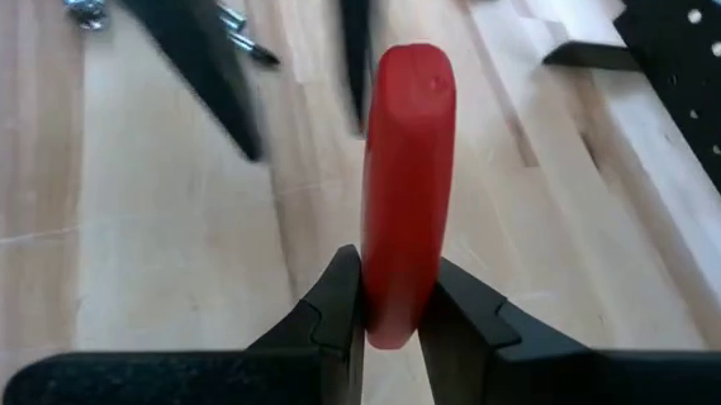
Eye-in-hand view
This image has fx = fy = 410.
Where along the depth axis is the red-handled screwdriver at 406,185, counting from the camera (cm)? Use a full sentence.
The red-handled screwdriver at 406,185 is at a depth of 6.6 centimetres.
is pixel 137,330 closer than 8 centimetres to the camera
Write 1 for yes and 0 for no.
0
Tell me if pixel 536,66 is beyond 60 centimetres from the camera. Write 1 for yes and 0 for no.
0
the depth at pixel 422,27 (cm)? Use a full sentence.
Seen from the camera, pixel 422,27 lies at a depth of 24.4 centimetres.
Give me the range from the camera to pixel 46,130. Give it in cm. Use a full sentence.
The estimated depth of pixel 46,130 from the camera is 14.4 centimetres.
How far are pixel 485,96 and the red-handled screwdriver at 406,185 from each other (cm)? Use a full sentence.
A straight line from pixel 485,96 to the red-handled screwdriver at 406,185 would be 19.3 centimetres long.
